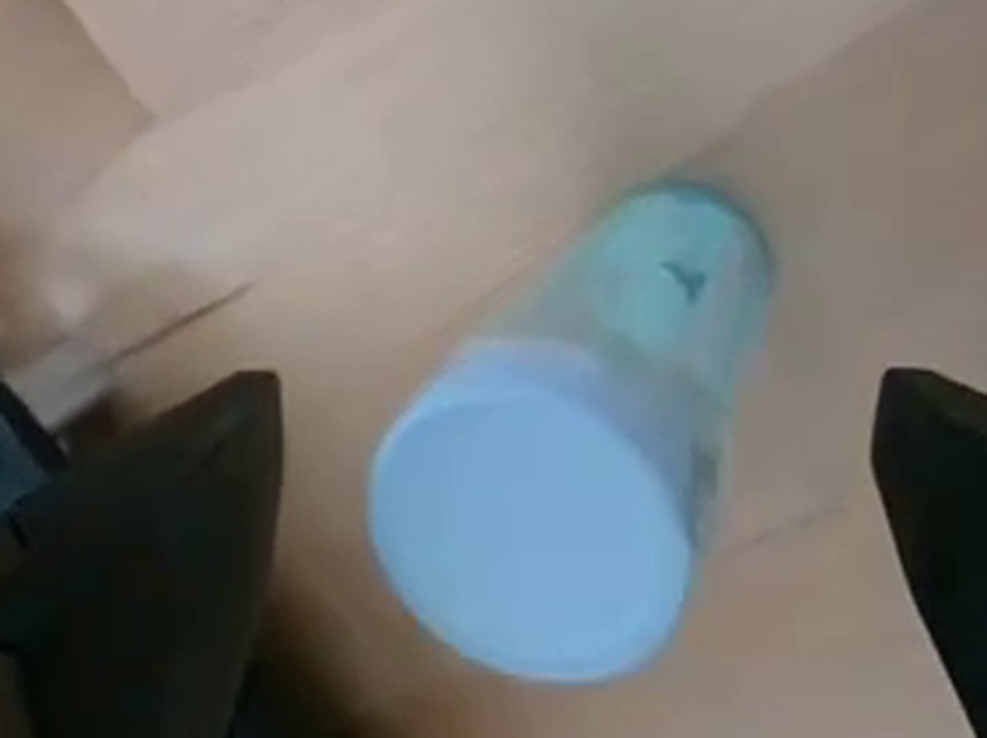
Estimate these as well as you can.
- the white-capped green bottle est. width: 0.02 m.
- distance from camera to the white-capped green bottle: 0.08 m.
